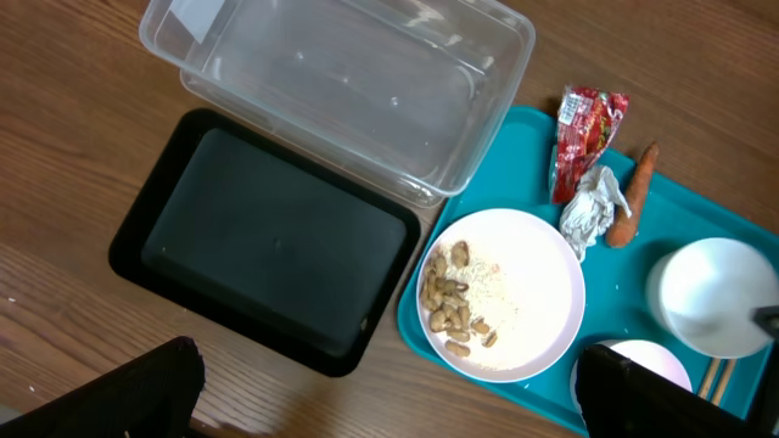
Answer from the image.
Measure the black tray at (258, 237) for me, longest side. No need to be exact. Reply in plain English.
I'd put the black tray at (258, 237) at 28 centimeters.
I'd like to know the width of the black tray at (258, 237). No need to be exact. Reply in plain English.
Somewhere near 20 centimeters.
Distance of the red snack wrapper at (593, 108) relative to the black tray at (258, 237)? No need to be exact. Reply in plain English.
I get 39 centimeters.
